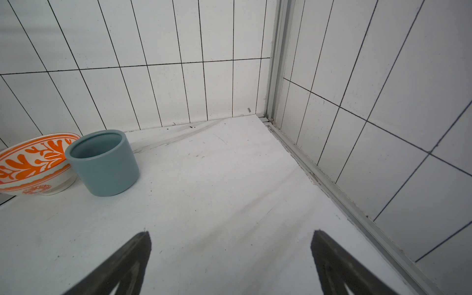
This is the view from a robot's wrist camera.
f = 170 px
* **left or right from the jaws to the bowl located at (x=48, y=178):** Left.
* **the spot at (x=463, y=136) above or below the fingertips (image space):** Above.
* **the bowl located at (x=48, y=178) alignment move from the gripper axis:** Left: 249 millimeters and down: 49 millimeters.
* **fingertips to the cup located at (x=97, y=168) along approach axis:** 123 millimeters.
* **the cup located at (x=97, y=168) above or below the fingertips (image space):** Above.
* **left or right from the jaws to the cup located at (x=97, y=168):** Left.
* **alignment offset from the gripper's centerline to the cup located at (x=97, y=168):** Left: 179 millimeters and down: 35 millimeters.
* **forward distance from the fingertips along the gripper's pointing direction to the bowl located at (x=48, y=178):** 119 millimeters.
